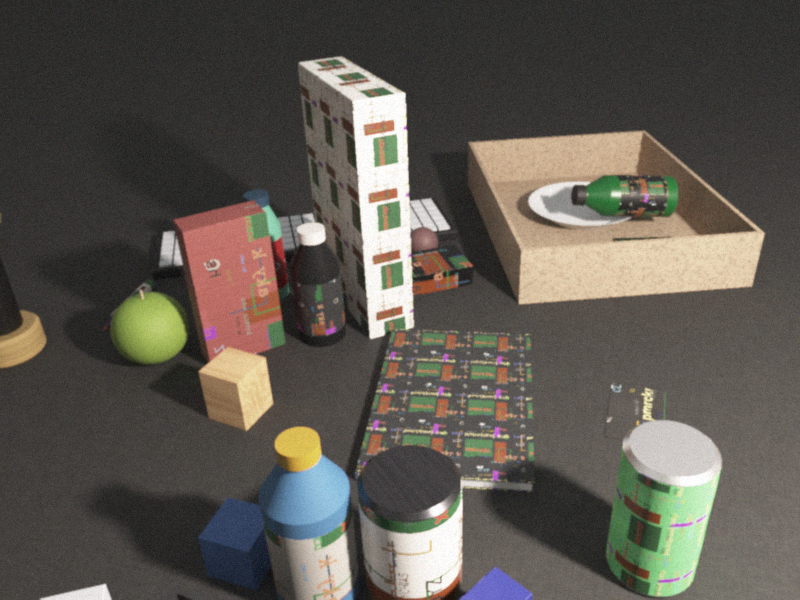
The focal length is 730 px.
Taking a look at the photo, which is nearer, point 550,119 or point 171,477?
point 171,477

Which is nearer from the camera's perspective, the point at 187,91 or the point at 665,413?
the point at 665,413

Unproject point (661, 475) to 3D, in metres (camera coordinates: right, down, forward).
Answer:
(0.176, 0.118, 0.492)

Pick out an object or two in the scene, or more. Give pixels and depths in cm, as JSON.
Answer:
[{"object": "box", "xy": [361, 187], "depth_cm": 76.6}, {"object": "bottle", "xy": [628, 195], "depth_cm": 102.0}]

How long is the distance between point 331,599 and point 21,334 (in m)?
0.520

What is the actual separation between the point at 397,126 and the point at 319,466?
38.7 centimetres

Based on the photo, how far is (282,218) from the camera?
1128 mm

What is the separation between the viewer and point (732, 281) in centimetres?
92.6

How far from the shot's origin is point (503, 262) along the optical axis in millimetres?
997

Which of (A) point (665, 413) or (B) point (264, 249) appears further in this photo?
(B) point (264, 249)

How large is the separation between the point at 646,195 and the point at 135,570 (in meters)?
0.794

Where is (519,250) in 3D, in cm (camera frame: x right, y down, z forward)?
(14.5, -6.0, 89.0)

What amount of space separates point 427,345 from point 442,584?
1.099 ft

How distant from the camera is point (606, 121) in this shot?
1.522 m

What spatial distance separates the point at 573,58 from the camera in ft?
6.558

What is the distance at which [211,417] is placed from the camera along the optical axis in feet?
2.456

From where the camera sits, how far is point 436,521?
1.616 ft

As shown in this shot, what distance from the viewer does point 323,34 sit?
2.418 m
